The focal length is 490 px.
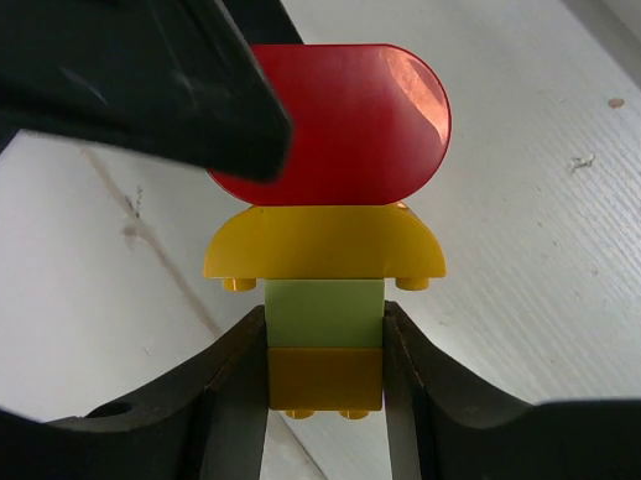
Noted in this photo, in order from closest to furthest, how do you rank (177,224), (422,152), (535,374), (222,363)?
1. (222,363)
2. (422,152)
3. (535,374)
4. (177,224)

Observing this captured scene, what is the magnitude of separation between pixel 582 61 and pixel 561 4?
0.082 feet

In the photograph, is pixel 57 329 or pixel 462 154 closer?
pixel 462 154

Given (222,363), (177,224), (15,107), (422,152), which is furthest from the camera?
(177,224)

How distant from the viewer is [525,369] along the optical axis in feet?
0.680

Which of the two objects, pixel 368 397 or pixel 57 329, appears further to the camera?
pixel 57 329

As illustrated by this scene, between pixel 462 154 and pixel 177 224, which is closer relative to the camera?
pixel 462 154

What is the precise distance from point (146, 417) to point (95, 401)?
241 millimetres

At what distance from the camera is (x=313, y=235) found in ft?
0.411

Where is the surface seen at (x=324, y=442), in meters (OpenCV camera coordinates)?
(0.002, 0.100, 0.238)

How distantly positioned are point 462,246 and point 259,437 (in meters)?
0.131

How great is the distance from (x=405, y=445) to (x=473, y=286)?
0.458 ft

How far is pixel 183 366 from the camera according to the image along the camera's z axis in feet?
0.323

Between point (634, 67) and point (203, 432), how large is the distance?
0.682 feet

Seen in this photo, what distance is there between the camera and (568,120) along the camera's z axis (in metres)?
0.197

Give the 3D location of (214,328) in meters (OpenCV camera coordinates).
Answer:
(-0.054, 0.045, 0.253)

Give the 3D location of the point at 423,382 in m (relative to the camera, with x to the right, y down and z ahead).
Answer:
(0.018, 0.025, 0.085)

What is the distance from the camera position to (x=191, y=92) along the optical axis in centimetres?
7.9

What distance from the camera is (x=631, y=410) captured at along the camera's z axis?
0.032m

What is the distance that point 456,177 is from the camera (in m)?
0.213

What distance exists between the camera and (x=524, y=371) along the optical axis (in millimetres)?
207

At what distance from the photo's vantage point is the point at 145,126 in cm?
8.0

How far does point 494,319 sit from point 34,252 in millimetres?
254
